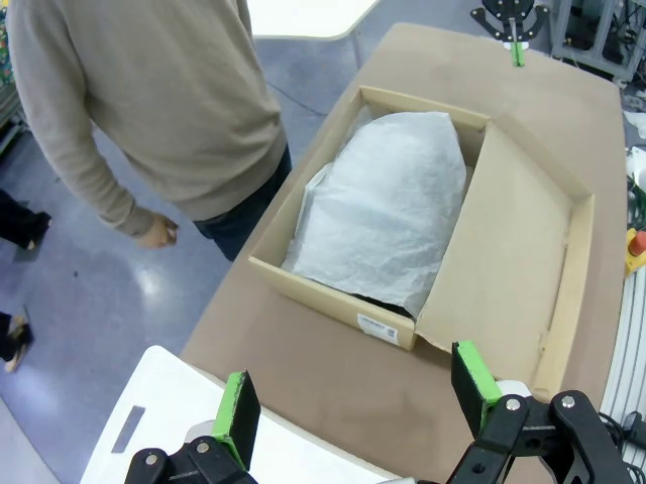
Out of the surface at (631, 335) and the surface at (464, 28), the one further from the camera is the surface at (464, 28).
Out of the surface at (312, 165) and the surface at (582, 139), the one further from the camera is the surface at (582, 139).
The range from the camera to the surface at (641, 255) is 20 inches.
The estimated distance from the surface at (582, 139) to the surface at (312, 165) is 21 inches.
